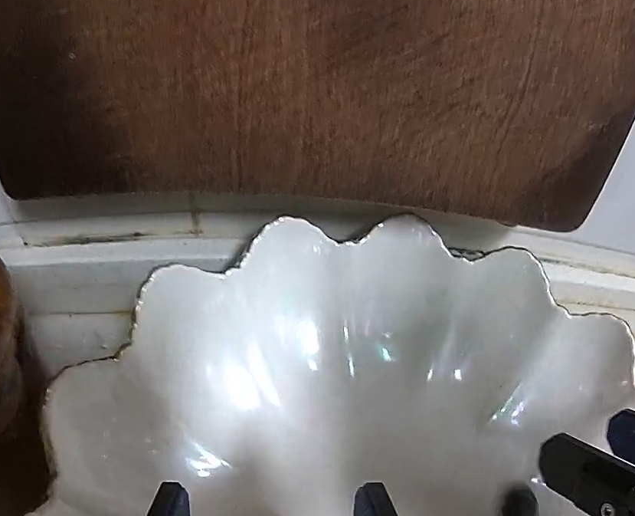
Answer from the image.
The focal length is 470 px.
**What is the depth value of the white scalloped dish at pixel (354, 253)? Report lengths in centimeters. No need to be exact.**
23cm.

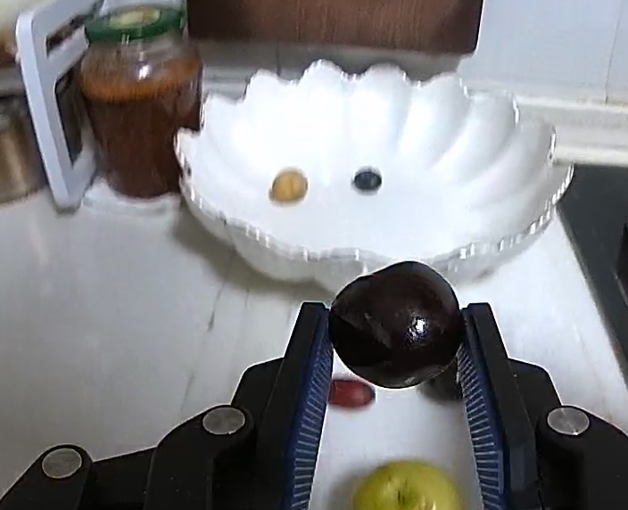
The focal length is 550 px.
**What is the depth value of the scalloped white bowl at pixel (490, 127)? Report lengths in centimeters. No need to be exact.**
45cm.

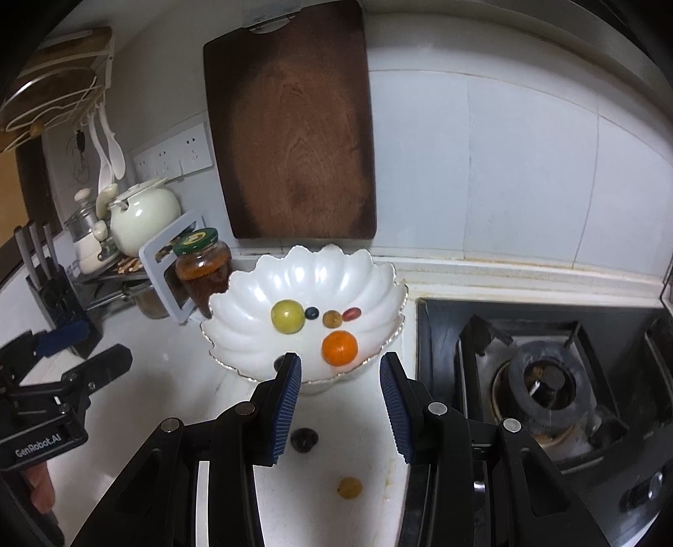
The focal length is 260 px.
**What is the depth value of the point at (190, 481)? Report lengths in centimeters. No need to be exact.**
5cm.

